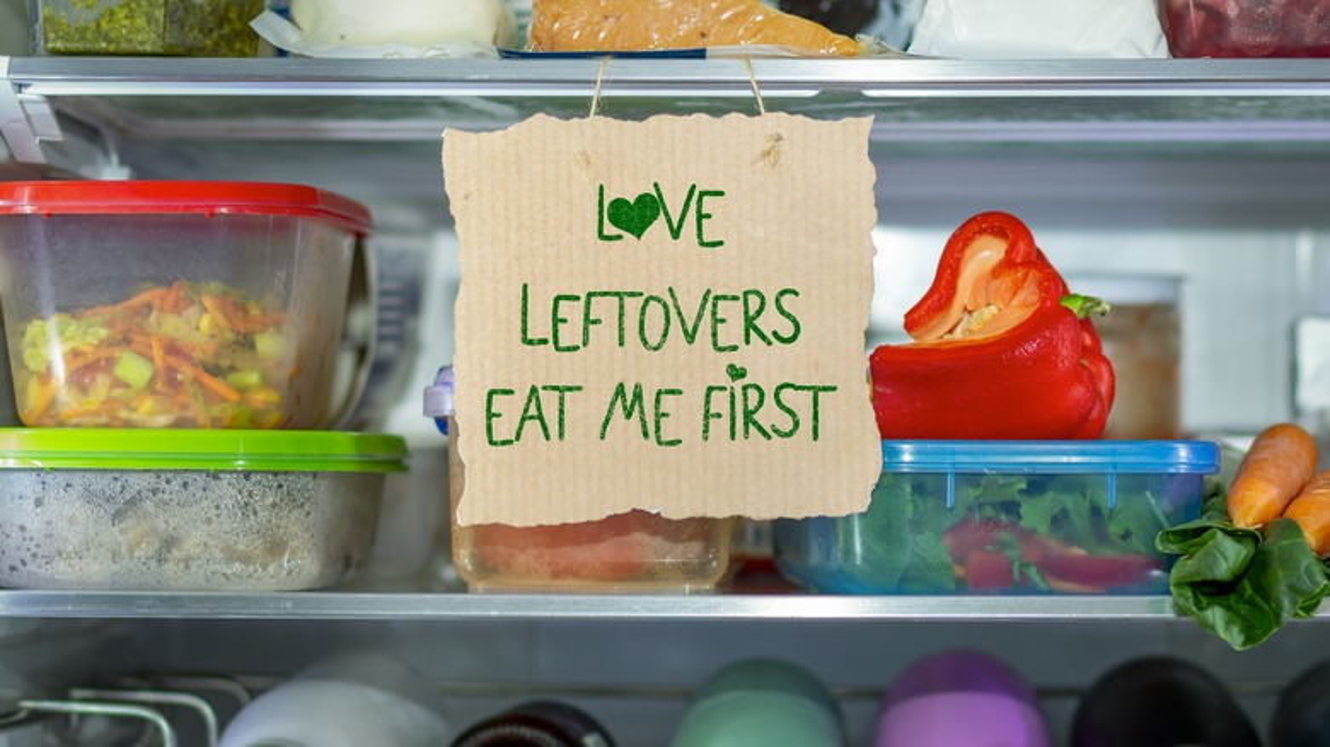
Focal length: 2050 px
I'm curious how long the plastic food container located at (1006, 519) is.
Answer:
Measured end to end, the plastic food container located at (1006, 519) is approximately 0.181 m.
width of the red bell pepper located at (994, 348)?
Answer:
To fit around the red bell pepper located at (994, 348), the fingers should spread 0.106 m.
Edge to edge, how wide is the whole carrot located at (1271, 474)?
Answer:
The span of the whole carrot located at (1271, 474) from edge to edge is 0.028 m.
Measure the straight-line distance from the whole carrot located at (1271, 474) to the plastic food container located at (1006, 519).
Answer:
A straight line from the whole carrot located at (1271, 474) to the plastic food container located at (1006, 519) would be 0.123 m long.
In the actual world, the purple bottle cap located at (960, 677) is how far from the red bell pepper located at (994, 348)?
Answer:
Taking depth into account, the purple bottle cap located at (960, 677) and the red bell pepper located at (994, 348) are 0.188 m apart.
